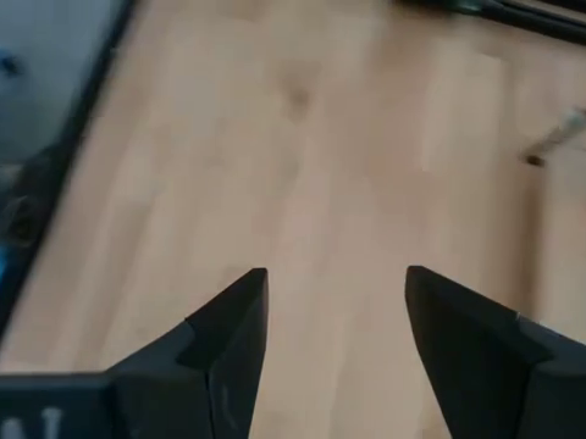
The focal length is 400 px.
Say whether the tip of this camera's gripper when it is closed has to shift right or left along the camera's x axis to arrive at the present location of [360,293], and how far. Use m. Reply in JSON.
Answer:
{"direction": "right", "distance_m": 0.061}

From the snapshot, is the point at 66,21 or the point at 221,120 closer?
the point at 221,120

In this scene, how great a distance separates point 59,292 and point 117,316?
6.5 centimetres

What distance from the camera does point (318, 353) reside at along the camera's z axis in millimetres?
411

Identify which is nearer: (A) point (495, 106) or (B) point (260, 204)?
(B) point (260, 204)

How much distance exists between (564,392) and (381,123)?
45.3 cm

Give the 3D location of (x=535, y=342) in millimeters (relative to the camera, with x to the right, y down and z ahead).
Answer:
(40, 20, 64)

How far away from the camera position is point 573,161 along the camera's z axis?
43.7 cm

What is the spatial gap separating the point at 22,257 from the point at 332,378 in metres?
0.34

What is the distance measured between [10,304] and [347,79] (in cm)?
44.6

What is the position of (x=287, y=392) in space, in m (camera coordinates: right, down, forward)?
(-0.005, 0.175, 0.400)

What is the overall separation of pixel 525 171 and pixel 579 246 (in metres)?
0.11

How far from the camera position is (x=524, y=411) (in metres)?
0.06

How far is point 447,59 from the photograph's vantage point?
0.51m

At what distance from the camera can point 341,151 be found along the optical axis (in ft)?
1.52

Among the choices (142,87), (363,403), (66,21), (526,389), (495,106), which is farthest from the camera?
(66,21)

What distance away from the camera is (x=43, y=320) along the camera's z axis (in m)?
0.40

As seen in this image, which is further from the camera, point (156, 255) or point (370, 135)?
point (370, 135)

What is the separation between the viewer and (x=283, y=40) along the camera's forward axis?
19.38 inches

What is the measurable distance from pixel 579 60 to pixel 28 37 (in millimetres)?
1518

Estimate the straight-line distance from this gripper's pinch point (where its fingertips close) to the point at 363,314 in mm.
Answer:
332

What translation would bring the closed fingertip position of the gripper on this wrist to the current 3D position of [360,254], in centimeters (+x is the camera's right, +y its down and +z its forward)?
(6.3, 2.1, 32.9)

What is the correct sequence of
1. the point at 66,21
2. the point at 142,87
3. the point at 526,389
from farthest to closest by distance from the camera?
the point at 66,21 → the point at 142,87 → the point at 526,389

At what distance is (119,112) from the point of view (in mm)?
454

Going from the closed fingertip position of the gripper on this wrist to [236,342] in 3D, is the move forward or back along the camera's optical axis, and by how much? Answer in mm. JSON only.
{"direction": "back", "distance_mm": 40}

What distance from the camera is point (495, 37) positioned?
0.52m

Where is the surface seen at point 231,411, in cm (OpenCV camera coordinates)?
(-1.1, 3.3, 6.8)
